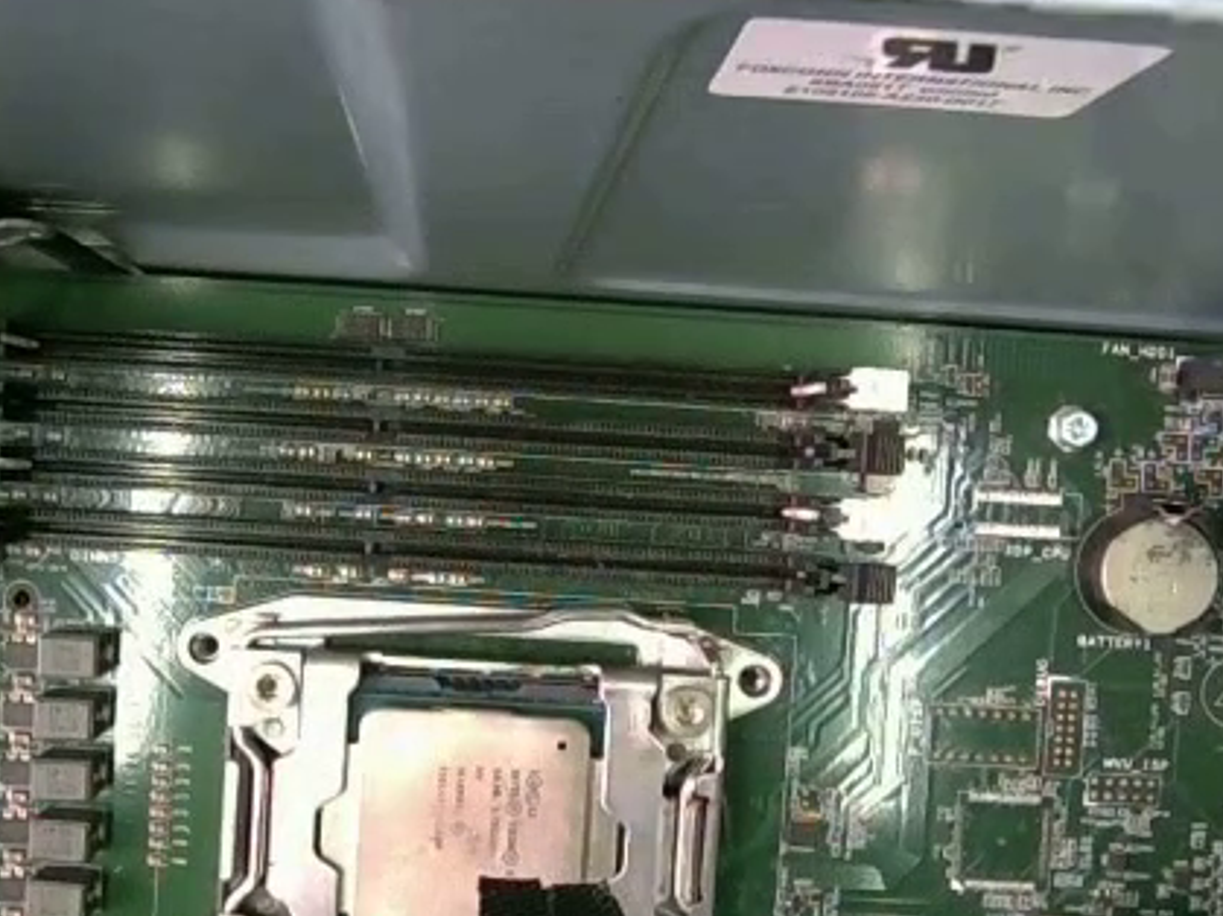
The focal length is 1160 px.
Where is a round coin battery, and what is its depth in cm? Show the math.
Position in the image: (1145, 567)
Edge pixels: (1075, 568), (1221, 568)
Apparent size = 1221 - 1075 = 146 px
Actual size ≈ 2.3 cm
Distance = focal length × actual size / apparent size = 1160 × 2.3 / 146 = 18.3 cm
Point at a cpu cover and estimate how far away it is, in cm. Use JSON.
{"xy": [678, 748], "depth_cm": 19.2}
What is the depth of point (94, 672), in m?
0.191
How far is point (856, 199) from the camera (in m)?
0.126
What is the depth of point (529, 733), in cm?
18.9
